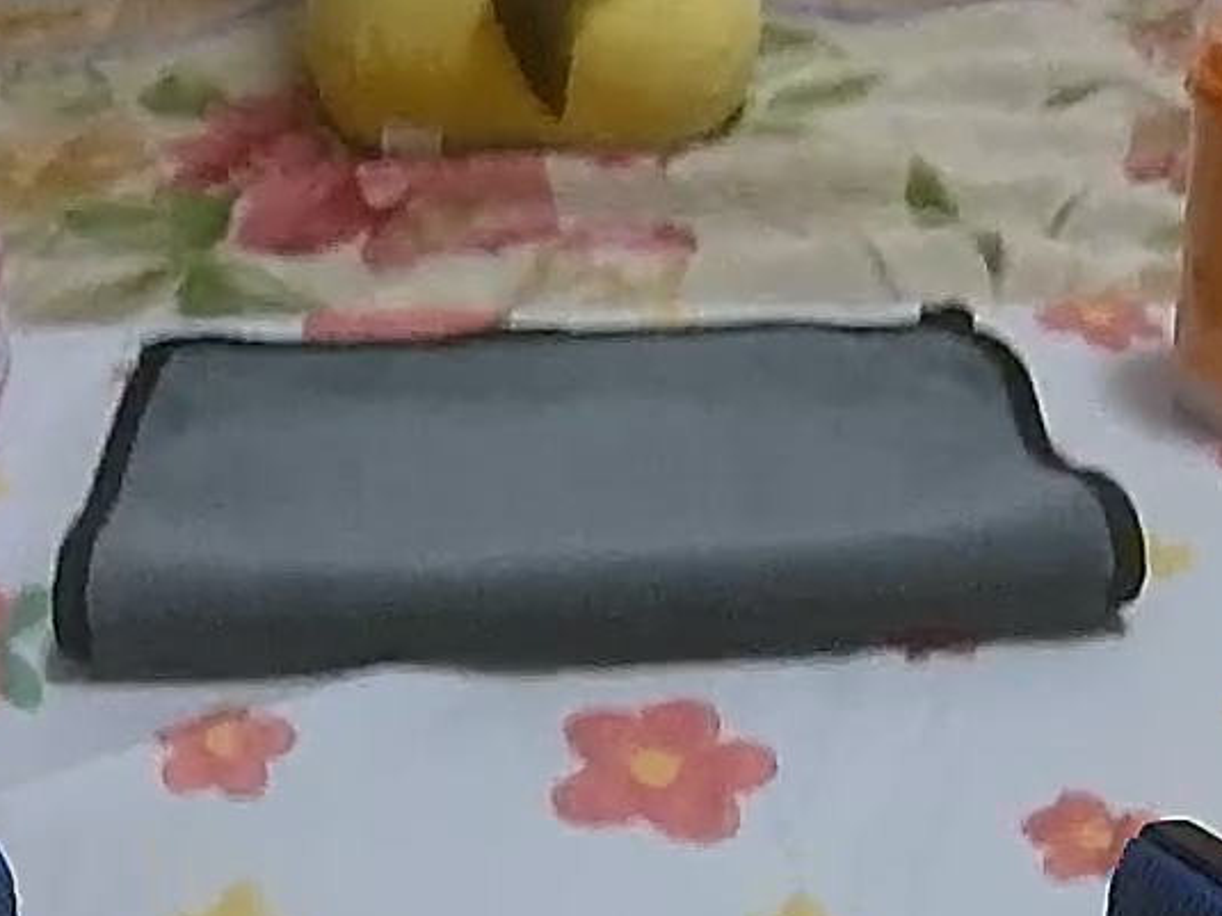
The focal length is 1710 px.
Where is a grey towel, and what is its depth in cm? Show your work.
Pixel: (512, 499)
Opposite edges: (81, 513), (1104, 476)
Apparent size = sqrt((1104 - 81)^2 + (513 - 476)^2) = 1024 px
Real size: about 29.9 cm
Distance from the camera = focal length * real size / apparent size = 1710 * 29.9 / 1024 = 49.9 cm
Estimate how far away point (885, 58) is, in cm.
99.5
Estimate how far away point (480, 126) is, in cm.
82.7
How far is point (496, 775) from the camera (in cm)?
41.6
